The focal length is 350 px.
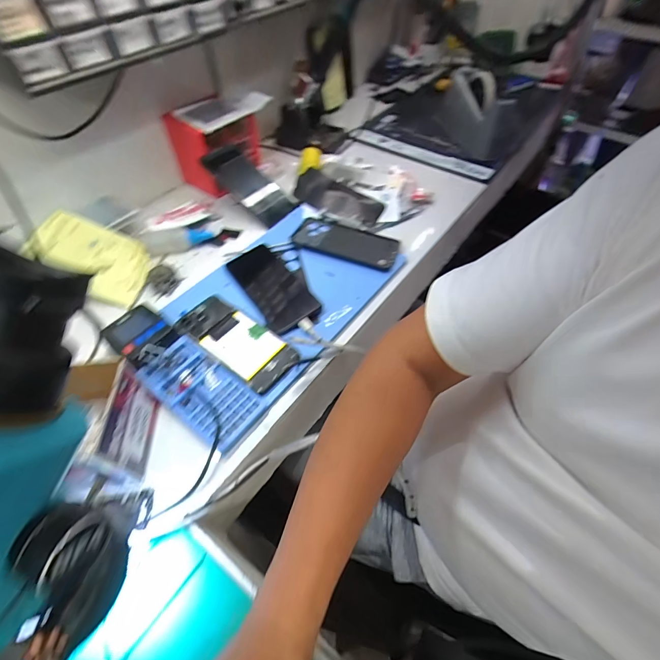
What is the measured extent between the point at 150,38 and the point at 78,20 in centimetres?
8.8

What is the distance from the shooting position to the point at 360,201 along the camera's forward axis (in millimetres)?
634

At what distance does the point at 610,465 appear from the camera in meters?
0.203

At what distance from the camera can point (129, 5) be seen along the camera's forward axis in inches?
17.02

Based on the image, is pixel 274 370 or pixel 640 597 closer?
pixel 640 597

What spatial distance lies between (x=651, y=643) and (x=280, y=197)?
66.9cm

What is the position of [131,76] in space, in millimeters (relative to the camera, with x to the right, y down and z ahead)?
(-279, -357, 491)

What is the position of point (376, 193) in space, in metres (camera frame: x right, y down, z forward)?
(0.085, -0.249, 0.638)

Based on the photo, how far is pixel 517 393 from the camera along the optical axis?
282 mm

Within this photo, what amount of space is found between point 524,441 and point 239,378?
0.299m

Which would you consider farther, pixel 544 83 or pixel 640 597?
pixel 544 83

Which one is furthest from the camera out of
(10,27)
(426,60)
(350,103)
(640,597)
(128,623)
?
(426,60)

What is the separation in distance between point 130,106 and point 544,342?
64.6 centimetres

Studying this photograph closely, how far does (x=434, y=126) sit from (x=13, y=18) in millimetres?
778

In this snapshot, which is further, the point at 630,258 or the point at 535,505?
the point at 535,505

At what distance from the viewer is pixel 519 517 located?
268 millimetres

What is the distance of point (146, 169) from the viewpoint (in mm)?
630

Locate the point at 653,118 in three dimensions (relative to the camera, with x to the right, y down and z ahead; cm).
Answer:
(125.2, -82.1, 135.3)

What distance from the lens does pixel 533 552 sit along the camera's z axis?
25.6cm

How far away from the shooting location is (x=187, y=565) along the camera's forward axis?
1.043ft

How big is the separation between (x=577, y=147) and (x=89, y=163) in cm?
179.1

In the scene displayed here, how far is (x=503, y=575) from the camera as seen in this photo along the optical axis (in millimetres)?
284

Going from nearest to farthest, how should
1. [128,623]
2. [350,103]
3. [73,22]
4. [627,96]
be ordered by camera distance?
1. [128,623]
2. [73,22]
3. [350,103]
4. [627,96]
